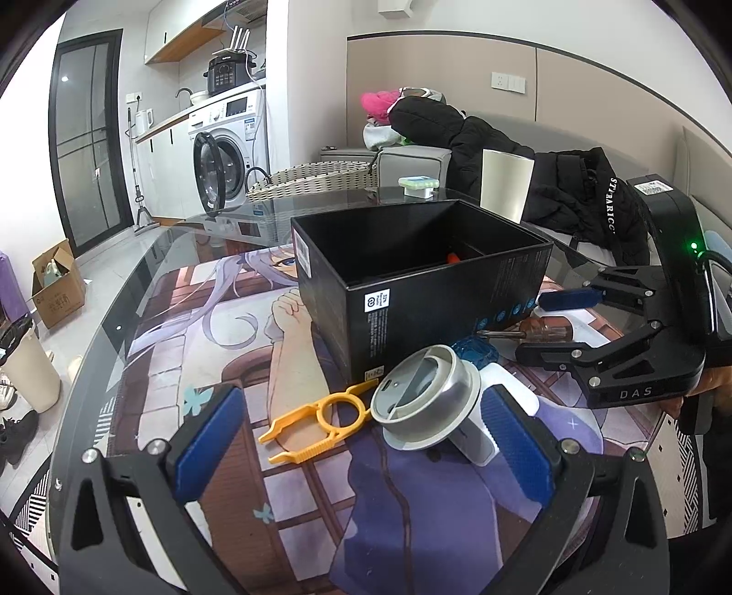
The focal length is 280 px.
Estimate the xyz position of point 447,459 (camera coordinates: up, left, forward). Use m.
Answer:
(-0.080, -0.043, 0.125)

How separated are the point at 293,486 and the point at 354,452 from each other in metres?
0.037

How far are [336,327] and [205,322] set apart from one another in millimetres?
136

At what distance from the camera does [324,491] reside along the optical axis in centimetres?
11.2

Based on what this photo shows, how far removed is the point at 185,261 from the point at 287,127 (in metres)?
0.980

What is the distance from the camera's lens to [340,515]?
0.102 metres

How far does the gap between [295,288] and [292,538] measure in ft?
0.682

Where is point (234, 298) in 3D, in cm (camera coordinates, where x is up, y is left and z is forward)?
(0.6, 12.2, 24.6)

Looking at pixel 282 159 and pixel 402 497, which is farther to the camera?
pixel 282 159

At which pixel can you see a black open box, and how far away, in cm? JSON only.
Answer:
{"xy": [426, 275], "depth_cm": 13.8}

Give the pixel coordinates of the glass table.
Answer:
[137, 293]

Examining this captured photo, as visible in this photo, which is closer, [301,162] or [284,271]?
[284,271]

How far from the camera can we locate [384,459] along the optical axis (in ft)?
0.417

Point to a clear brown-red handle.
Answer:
(545, 330)

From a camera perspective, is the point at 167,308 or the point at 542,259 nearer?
the point at 542,259

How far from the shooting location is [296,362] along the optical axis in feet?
0.600

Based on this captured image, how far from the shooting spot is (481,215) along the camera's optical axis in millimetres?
241

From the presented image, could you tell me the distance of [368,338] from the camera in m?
0.144

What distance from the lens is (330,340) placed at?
0.178 metres

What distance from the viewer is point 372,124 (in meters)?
1.077
